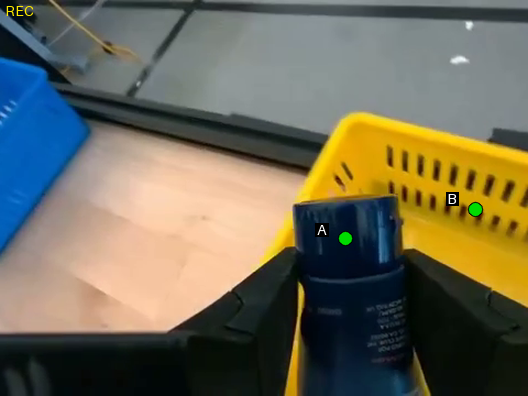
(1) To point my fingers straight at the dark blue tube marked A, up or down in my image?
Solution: up
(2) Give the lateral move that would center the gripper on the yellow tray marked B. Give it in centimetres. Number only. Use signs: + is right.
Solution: 6.0
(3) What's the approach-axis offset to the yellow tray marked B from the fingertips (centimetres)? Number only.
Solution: 4.9
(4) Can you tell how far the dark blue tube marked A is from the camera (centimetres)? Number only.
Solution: 8.6
